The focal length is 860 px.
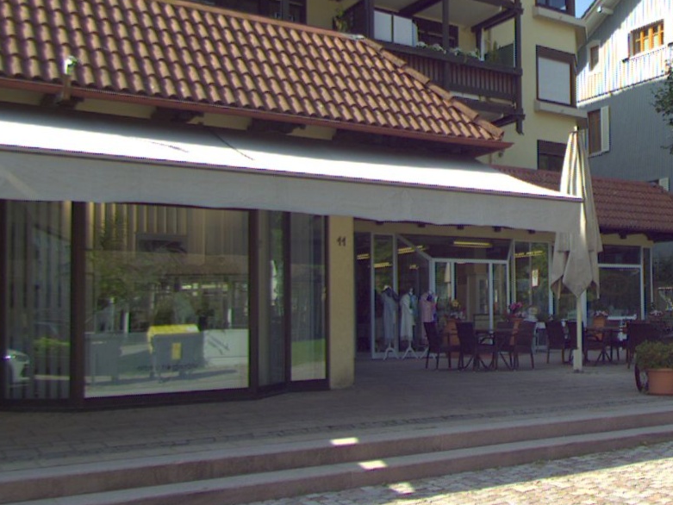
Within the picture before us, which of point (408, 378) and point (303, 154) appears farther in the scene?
point (408, 378)

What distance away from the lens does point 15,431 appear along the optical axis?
818 cm

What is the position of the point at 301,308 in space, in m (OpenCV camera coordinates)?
(-0.43, 0.71, 11.42)

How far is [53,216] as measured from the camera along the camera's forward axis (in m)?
10.2

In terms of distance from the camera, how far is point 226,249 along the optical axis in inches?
435

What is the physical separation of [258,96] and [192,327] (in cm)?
263

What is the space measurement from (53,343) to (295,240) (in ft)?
9.98

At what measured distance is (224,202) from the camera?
7405 millimetres

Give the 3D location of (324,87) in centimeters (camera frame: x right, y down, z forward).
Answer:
(-11, -182, 1010)

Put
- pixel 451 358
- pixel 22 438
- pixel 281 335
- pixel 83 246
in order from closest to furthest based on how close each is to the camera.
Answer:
pixel 22 438
pixel 83 246
pixel 281 335
pixel 451 358

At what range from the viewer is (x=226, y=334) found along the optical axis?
10.2m

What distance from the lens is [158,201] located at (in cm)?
716

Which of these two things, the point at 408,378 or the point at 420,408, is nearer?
the point at 420,408

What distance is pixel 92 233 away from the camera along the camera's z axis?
10330 mm

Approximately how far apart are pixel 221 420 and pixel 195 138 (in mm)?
2711

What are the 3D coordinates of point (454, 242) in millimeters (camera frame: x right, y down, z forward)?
(3016, -239, 21638)

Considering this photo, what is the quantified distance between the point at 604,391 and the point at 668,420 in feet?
7.07

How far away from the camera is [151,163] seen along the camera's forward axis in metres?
7.19

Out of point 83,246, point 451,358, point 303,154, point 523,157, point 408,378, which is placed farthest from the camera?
point 523,157

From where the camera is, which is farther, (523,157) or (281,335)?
(523,157)

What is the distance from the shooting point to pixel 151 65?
9216 mm

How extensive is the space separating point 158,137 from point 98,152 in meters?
1.65

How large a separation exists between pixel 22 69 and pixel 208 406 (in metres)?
3.67
